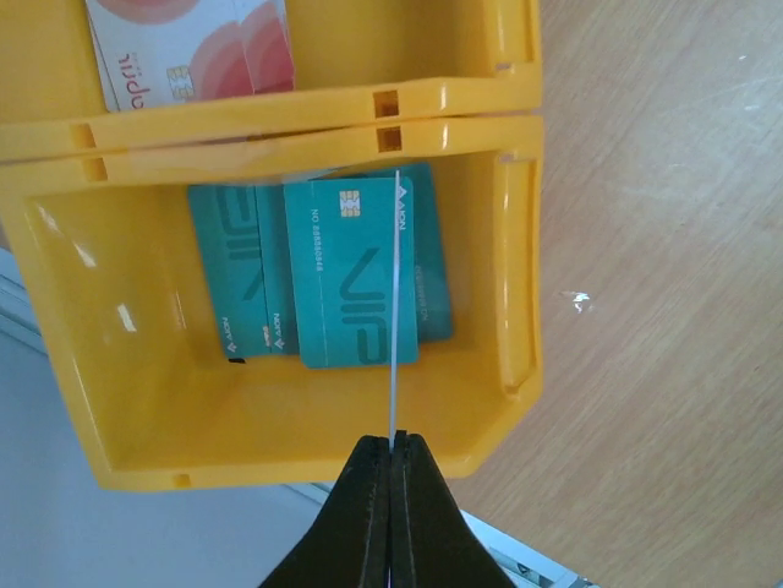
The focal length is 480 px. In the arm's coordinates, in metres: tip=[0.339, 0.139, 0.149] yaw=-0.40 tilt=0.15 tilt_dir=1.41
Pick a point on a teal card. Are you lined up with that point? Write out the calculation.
Teal card: at (224, 214)
Spot straight below the gripper: (403, 285)
Offset right in the picture ≈ -0.080 m
Offset up in the picture ≈ 0.029 m
Picture right, in the arm's axes = (cos(yaw), sin(yaw)) = (cos(-0.40), sin(-0.40)) = (0.921, -0.389)
Picture up, in the arm's axes = (-sin(yaw), cos(yaw)) = (0.389, 0.921)
Move = offset right · picture right + offset up · picture up = -0.080 · (0.921, -0.389) + 0.029 · (0.389, 0.921) = (-0.062, 0.058) m
Target = tip + move = (0.339, 0.139) + (-0.062, 0.058) = (0.277, 0.197) m
Distance to move = √((-0.062)² + 0.058²) = 0.085 m
Lined up (within 0.02 m)? 0.085 ≥ 0.02, so no
